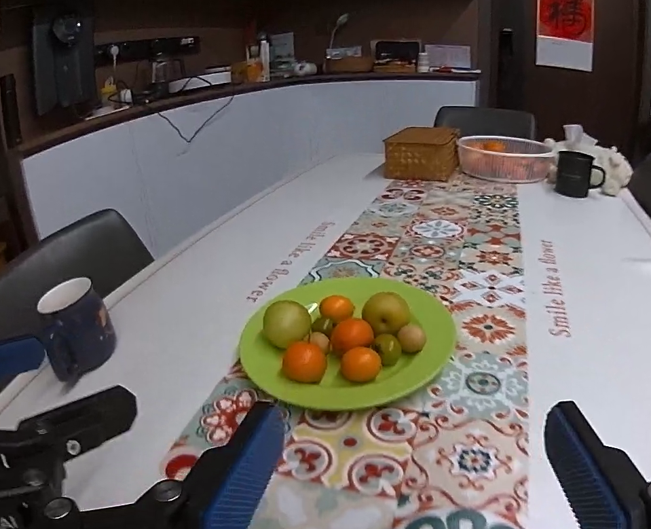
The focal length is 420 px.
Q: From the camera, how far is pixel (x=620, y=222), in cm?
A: 66.8 cm
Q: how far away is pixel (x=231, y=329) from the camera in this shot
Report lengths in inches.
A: 19.0 in
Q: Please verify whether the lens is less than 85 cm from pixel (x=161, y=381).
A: yes
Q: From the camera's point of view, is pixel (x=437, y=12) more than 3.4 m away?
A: no
